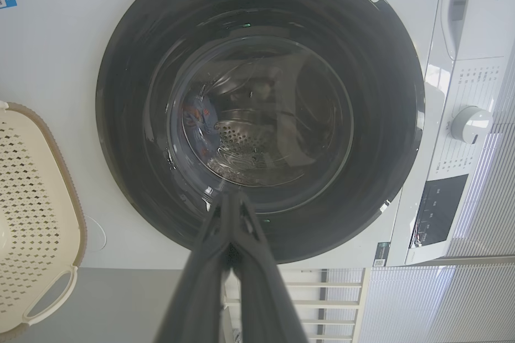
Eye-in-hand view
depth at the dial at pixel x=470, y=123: 396 mm.
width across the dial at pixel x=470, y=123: 56 mm.
